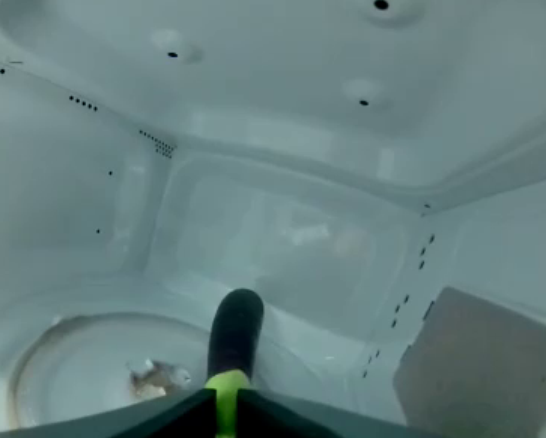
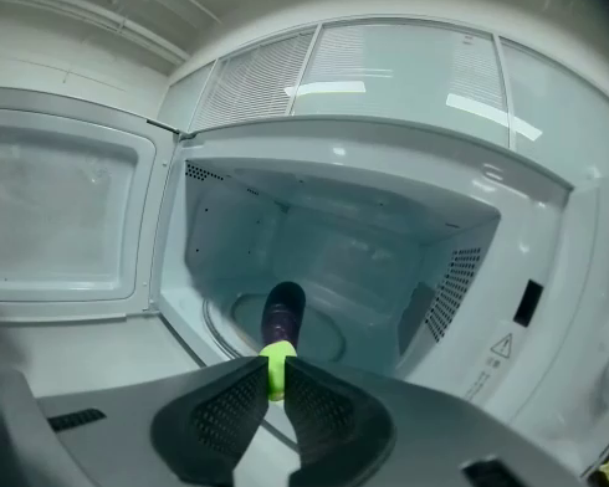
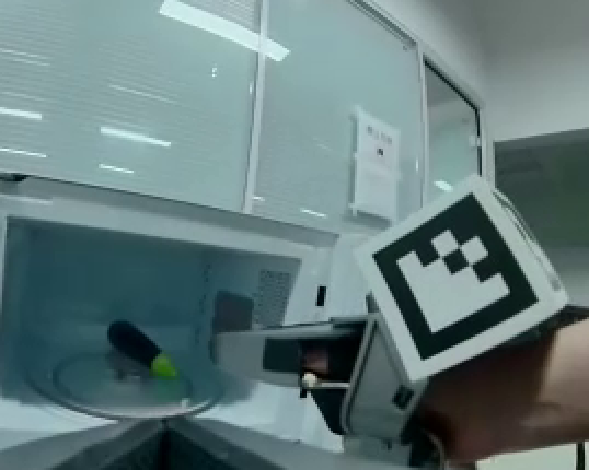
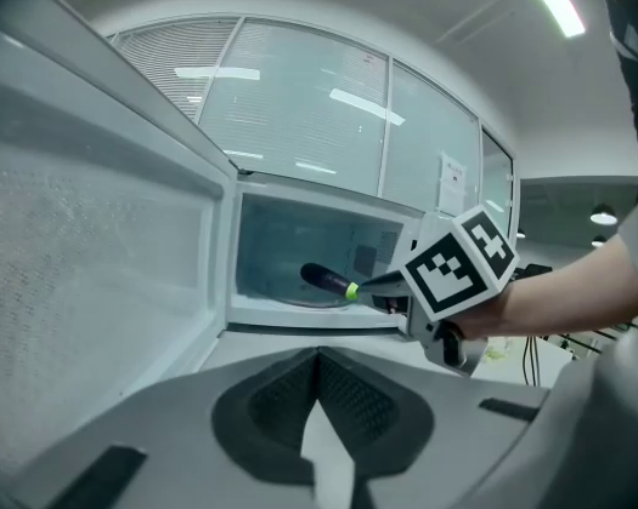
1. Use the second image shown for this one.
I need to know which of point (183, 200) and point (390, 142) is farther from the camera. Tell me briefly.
Point (183, 200) is further.
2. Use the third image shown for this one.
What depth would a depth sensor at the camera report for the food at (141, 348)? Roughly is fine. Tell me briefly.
It's about 39 centimetres away.
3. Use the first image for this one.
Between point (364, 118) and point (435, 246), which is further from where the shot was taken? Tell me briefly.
Point (435, 246), by depth.
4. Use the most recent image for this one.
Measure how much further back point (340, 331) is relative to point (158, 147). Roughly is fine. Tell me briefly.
Approximately 25 centimetres.
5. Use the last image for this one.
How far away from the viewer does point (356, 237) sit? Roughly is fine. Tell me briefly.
Maybe 51 centimetres.
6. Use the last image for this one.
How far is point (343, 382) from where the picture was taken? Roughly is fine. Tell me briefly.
About 8 centimetres.
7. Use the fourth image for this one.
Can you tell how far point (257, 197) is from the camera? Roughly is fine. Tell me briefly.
Roughly 26 centimetres.
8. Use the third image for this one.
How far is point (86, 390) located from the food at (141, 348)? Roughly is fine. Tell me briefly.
Estimated: 12 centimetres.
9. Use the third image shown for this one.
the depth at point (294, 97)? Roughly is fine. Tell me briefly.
Somewhere near 130 centimetres.
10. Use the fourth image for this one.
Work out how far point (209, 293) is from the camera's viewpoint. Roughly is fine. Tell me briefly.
Roughly 21 centimetres.
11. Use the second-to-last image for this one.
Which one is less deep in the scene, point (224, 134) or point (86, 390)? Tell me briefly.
That's point (86, 390).
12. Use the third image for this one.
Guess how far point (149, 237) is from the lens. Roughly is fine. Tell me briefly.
The depth is 25 centimetres.
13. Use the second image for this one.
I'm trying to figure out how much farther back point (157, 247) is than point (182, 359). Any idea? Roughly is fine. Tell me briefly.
Close to 3 centimetres.
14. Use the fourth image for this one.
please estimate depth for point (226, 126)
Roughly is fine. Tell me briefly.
Close to 78 centimetres.
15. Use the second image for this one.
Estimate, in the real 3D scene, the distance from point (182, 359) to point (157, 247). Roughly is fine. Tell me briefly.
Around 14 centimetres, point to point.
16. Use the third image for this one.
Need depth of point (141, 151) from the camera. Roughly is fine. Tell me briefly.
89 centimetres, roughly.
